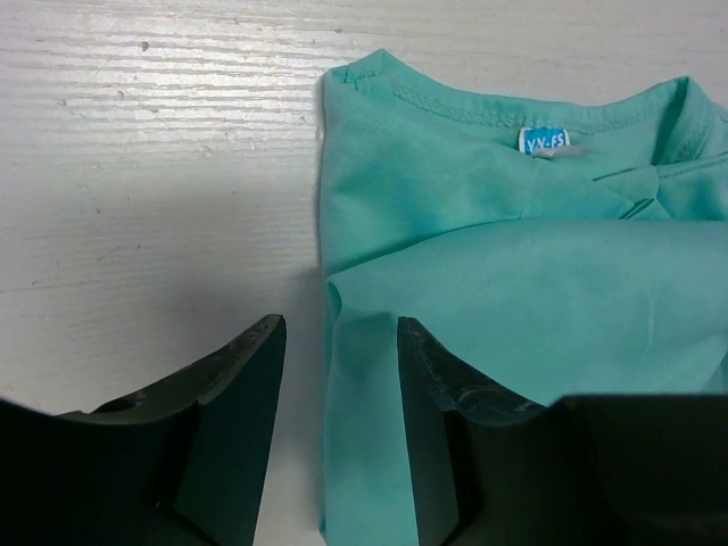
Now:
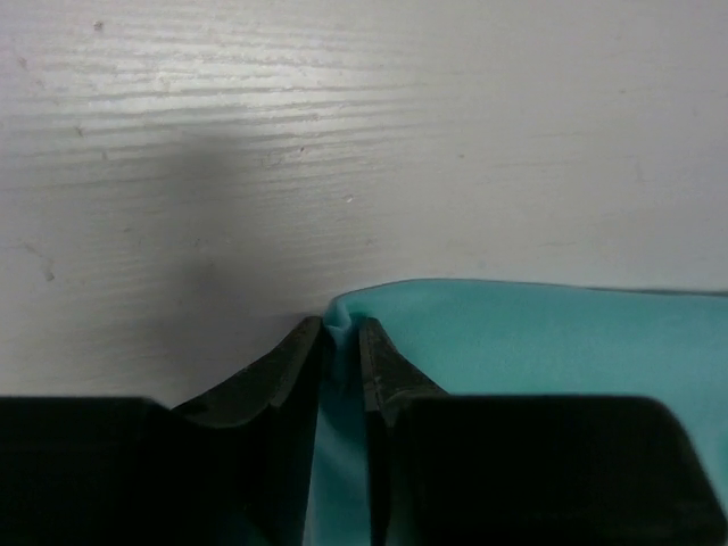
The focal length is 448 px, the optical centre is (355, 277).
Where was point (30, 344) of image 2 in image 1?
out of view
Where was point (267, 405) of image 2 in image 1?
on the gripper
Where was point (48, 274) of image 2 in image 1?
out of view
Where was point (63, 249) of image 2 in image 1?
out of view
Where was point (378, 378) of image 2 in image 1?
on the gripper
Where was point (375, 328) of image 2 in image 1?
on the gripper
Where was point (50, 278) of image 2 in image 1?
out of view
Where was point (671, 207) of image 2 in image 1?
out of view
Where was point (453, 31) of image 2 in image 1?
out of view
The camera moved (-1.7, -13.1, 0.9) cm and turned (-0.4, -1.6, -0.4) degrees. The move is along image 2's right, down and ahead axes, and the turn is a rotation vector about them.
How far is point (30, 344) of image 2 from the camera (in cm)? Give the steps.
Match in image 1: out of view, so can't triangulate
Depth by eye ≈ 12.8 cm
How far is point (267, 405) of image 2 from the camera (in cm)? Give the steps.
Match in image 1: it moves with the camera, so can't triangulate
Depth by eye ≈ 7.6 cm
